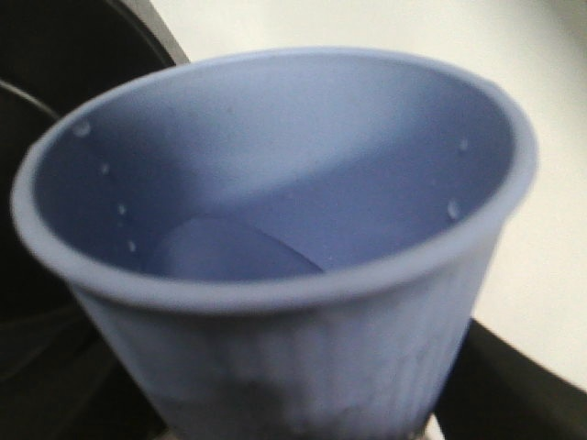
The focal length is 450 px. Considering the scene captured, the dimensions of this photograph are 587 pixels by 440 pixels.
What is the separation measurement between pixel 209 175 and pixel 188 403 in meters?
0.060

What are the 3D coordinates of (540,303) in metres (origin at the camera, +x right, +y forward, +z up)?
(0.181, 0.330, -0.068)

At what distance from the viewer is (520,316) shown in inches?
13.40

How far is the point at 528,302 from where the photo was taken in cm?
33.4

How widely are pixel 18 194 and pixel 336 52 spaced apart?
0.070 meters

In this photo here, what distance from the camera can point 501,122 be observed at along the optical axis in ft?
0.253

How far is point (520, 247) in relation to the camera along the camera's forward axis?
326 mm

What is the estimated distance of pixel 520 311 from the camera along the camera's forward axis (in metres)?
0.339

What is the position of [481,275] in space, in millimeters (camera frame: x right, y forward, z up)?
(29, 69, -10)

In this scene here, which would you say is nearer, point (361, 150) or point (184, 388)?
point (184, 388)

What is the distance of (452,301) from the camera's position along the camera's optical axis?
0.064 meters

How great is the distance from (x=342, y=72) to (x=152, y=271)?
0.066 metres

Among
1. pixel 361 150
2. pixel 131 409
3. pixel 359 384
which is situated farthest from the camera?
pixel 361 150

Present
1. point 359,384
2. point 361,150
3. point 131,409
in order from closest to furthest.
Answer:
point 359,384
point 131,409
point 361,150

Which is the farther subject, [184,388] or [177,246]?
[177,246]

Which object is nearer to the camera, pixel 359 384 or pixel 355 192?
pixel 359 384

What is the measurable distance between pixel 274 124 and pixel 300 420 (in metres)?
0.070

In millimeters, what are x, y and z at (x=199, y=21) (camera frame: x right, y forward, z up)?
(-82, 409, 169)

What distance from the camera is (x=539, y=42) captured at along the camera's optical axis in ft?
0.980

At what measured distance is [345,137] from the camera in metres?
0.112

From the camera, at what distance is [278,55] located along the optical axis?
0.105 m

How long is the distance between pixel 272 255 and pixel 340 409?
0.066 m

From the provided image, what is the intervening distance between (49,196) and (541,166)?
1.042 feet
